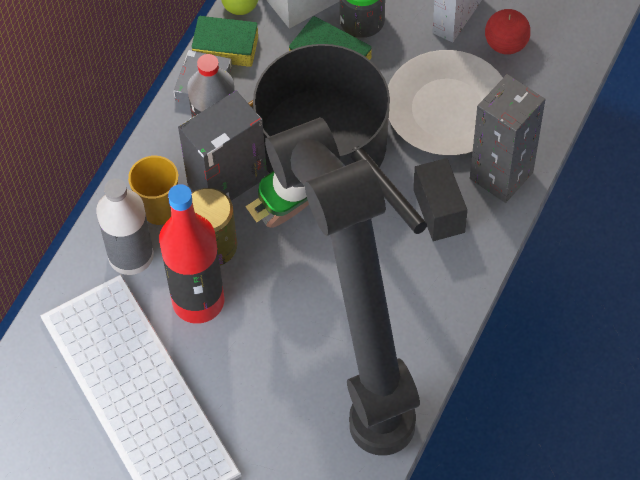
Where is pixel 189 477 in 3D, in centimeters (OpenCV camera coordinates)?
(-17.7, 32.3, 242.4)

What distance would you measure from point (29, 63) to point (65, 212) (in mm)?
484

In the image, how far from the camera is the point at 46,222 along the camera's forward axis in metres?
3.384

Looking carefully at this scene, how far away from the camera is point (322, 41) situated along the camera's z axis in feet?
9.024

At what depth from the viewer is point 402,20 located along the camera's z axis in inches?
110.43

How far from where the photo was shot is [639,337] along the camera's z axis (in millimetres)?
3326

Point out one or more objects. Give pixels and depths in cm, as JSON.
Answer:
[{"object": "pot", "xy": [341, 103], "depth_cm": 272.7}, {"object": "keyboard", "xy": [136, 387], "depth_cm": 249.2}]

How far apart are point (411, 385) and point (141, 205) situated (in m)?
0.463

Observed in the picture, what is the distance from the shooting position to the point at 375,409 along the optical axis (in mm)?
2339

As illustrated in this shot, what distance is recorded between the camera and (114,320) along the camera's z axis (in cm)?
254.2

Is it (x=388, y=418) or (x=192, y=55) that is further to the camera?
(x=192, y=55)

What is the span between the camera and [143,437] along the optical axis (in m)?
2.452

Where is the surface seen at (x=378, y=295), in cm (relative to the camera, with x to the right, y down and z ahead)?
(7.3, 6.9, 222.6)

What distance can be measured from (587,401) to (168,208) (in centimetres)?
103.6

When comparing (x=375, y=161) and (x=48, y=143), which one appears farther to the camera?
(x=48, y=143)

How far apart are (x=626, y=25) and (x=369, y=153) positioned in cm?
50.0

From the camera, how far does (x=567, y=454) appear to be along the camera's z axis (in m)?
3.215

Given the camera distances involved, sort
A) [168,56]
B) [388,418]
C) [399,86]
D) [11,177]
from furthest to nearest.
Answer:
[168,56]
[11,177]
[399,86]
[388,418]
